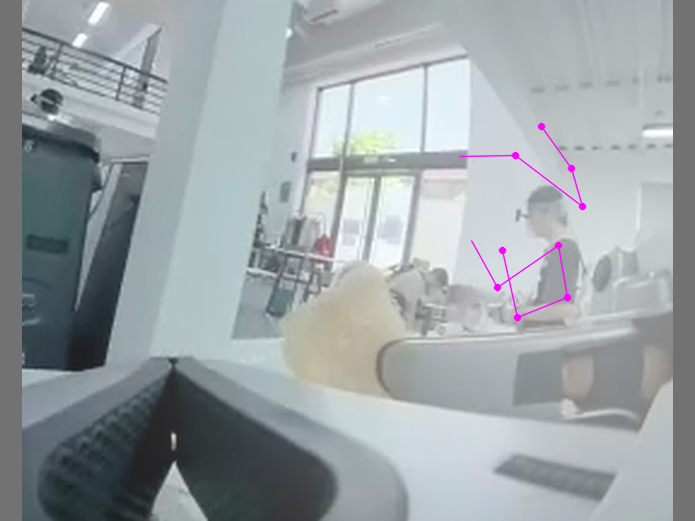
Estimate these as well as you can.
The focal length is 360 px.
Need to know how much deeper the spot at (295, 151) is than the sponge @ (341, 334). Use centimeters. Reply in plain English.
The depth of the spot at (295, 151) exceeds that of the sponge @ (341, 334) by 657cm.

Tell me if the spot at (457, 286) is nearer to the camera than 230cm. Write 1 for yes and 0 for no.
0

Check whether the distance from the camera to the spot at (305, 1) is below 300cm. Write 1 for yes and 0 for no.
0

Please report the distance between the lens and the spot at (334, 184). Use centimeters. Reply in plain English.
The spot at (334, 184) has a depth from the camera of 685cm.

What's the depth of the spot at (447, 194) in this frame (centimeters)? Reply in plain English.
Seen from the camera, the spot at (447, 194) lies at a depth of 607cm.

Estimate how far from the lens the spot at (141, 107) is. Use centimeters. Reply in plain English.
The distance between the lens and the spot at (141, 107) is 494cm.

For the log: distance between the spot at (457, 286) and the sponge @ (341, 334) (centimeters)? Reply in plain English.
From the spot at (457, 286) to the sponge @ (341, 334) it is 555cm.

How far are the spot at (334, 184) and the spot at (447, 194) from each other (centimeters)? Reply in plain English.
The distance from the spot at (334, 184) to the spot at (447, 194) is 198cm.

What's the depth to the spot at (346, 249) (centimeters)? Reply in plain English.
From the viewpoint of this photo, the spot at (346, 249) is 677cm away.

